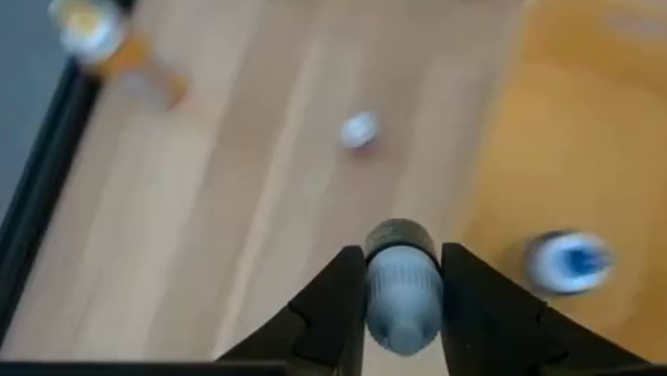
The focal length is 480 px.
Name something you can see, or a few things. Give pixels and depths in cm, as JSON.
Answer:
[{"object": "bottle", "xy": [401, 299], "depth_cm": 8.6}]

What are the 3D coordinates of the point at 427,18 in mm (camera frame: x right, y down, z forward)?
(72, -130, 363)

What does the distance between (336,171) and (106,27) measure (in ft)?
0.552

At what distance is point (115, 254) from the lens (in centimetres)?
34.9

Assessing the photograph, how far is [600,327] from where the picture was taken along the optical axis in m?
0.299

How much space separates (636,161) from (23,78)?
1.365m

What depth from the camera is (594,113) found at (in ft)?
1.089

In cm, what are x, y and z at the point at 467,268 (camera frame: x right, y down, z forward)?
(2.5, 1.5, 8.8)

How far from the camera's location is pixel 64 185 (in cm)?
36.3

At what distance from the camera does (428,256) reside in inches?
3.86

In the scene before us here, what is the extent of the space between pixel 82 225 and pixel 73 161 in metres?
0.049

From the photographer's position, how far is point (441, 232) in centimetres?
33.0

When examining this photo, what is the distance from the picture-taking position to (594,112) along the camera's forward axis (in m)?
0.332

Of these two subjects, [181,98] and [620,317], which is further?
[181,98]

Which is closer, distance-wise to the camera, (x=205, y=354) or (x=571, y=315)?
(x=571, y=315)

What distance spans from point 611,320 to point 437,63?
0.212 meters

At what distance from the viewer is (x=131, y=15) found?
387 millimetres

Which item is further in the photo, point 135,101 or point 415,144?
point 135,101
